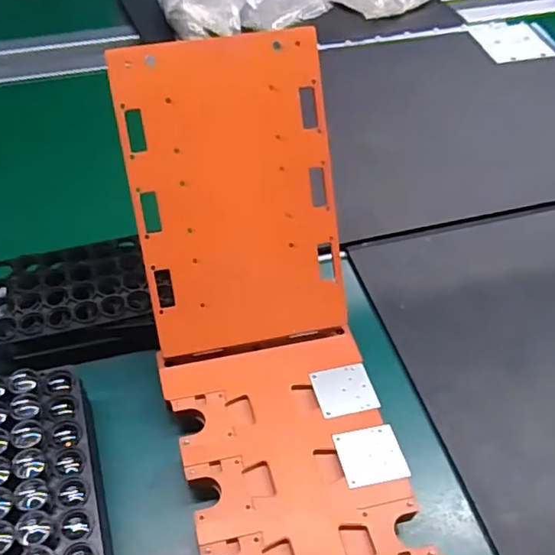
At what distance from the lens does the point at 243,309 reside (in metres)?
0.46

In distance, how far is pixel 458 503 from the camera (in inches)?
16.70

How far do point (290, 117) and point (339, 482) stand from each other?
0.926 ft

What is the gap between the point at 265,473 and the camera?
1.298 ft

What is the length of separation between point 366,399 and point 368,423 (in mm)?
22

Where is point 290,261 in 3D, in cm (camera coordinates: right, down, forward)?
(1.0, -1.0, 46.6)

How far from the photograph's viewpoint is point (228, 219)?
45.4 cm

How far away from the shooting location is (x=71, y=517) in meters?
0.34

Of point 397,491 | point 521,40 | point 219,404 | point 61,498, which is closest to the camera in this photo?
point 61,498

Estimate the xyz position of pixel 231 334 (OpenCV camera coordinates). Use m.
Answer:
(-0.039, 0.049, 0.459)

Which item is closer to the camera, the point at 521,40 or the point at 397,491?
the point at 397,491

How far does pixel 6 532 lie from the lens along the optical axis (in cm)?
32.2

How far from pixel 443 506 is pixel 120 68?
41.3 cm

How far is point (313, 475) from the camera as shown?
397mm

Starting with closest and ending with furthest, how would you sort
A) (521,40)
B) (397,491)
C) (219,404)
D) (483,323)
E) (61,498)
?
1. (61,498)
2. (397,491)
3. (219,404)
4. (483,323)
5. (521,40)

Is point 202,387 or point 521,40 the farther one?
point 521,40

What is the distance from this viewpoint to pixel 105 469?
424 mm

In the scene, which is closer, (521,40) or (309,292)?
(309,292)

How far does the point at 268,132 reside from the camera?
454 mm

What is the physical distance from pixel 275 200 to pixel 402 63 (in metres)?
0.50

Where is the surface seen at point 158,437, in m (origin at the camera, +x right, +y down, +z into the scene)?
(-0.104, 0.140, 0.461)

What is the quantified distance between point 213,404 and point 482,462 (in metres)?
0.23

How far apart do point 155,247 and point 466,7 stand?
0.78 m
